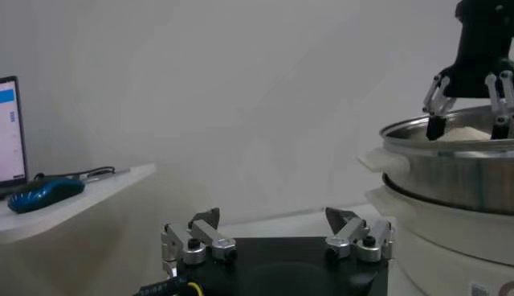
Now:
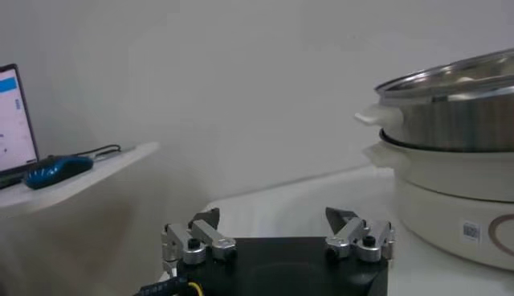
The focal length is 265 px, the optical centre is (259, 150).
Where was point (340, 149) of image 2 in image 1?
[339, 183]
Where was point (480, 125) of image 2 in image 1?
[491, 185]
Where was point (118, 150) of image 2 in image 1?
[112, 171]
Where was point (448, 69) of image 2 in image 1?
[452, 116]
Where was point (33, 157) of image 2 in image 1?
[21, 172]
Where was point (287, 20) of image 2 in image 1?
[293, 53]
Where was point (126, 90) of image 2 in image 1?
[126, 109]
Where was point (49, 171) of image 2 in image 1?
[36, 195]
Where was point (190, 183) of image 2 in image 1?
[183, 208]
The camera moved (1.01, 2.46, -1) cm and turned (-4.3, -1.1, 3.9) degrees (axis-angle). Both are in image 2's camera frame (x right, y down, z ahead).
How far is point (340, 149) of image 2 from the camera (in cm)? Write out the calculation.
In image 1: (339, 183)
Lens distortion: small
With the camera's turn undone = (339, 183) rotated by (4.3, 1.1, -3.9) degrees = (345, 157)
Shift in y = 157 - 149 = 8 px, too small to triangulate
Estimated depth ≈ 70.1 cm
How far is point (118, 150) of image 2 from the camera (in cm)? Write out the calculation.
In image 1: (112, 171)
Lens distortion: small
With the camera's turn undone = (112, 171) rotated by (4.3, 1.1, -3.9) degrees = (120, 161)
Shift in y = 161 - 150 = 11 px
Pixels from centre = 161 - 150 = 11 px
Depth = (focal length · move down - pixels from centre · move ahead) / shift = (265 · 2.46 - 11 · (-1)) / 11 = (651.9 - (-11)) / 11 = 662.9 / 11 = 60.3 cm
